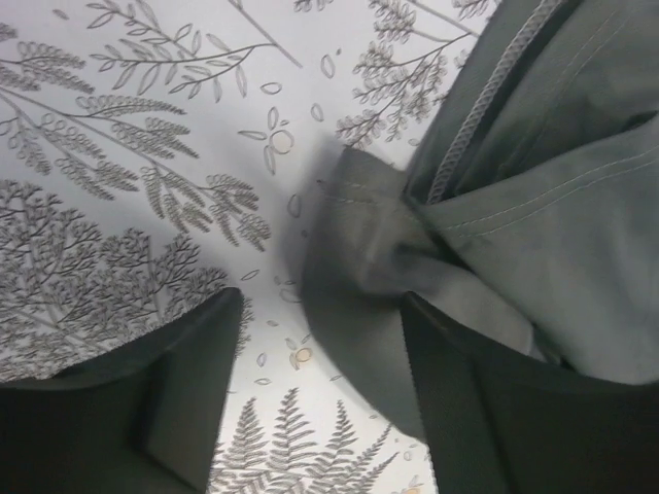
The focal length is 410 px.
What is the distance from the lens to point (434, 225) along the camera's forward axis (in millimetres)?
151

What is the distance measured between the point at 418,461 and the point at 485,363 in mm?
205

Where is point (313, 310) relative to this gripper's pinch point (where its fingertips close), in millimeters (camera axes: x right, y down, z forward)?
(-2, 6, 11)

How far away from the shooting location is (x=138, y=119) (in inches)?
4.73

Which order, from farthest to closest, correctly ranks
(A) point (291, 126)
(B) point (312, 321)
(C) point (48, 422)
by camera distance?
(B) point (312, 321), (A) point (291, 126), (C) point (48, 422)

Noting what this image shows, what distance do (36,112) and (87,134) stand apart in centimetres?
1.3

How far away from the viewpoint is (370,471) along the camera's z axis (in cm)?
23.6

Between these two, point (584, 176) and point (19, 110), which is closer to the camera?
point (19, 110)

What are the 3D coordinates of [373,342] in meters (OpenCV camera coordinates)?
(0.020, 0.035, 0.153)

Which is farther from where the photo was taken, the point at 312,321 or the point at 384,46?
the point at 312,321

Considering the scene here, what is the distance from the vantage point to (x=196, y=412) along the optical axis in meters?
0.101

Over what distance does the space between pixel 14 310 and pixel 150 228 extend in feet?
0.164

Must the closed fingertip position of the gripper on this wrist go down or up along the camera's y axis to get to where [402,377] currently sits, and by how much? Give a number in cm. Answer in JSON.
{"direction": "down", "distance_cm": 3.2}

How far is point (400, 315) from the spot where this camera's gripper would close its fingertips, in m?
0.031

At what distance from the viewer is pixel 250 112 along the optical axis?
13.1 centimetres

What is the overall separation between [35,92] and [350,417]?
190mm

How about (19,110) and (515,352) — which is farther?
(19,110)

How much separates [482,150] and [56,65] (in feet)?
0.472

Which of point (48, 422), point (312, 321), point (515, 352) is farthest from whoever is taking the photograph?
point (312, 321)

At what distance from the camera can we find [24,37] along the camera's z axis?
10.3 centimetres

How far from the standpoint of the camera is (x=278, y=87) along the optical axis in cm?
13.1

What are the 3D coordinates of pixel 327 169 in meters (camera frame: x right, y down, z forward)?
(0.002, -0.030, 0.149)

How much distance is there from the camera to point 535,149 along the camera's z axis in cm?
16.2

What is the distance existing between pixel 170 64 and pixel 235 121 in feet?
0.081

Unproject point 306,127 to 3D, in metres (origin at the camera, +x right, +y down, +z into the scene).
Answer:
(-0.005, -0.043, 0.140)

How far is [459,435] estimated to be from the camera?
0.085 metres

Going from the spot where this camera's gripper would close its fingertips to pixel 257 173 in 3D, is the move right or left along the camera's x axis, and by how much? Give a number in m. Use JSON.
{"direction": "left", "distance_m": 0.021}
